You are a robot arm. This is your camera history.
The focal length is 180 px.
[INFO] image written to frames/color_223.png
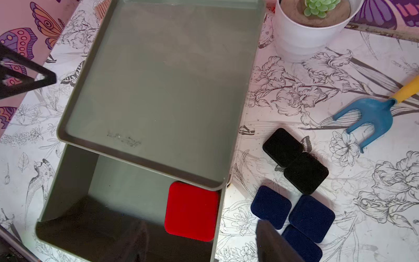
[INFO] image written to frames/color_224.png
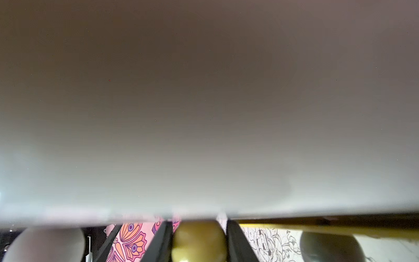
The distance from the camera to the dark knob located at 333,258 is 8 centimetres.
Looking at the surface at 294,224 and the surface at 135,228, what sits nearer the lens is the surface at 294,224.
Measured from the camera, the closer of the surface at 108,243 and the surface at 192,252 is the surface at 192,252.
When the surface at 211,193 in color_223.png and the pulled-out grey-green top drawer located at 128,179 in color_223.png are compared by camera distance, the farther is the pulled-out grey-green top drawer located at 128,179 in color_223.png.
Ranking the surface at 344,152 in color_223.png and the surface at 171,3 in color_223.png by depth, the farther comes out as the surface at 344,152 in color_223.png.
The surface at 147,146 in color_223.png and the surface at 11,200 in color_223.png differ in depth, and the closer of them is the surface at 147,146 in color_223.png.
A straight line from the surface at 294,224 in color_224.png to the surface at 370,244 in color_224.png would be 6 centimetres long.
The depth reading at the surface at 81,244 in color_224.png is 9 centimetres.
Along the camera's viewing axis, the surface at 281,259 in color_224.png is 21 centimetres out.
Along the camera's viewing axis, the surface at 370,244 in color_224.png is 11 centimetres out.
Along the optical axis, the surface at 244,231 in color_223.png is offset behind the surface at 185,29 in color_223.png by 13 centimetres.
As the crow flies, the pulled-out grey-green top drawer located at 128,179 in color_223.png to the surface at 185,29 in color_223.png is 19 centimetres.
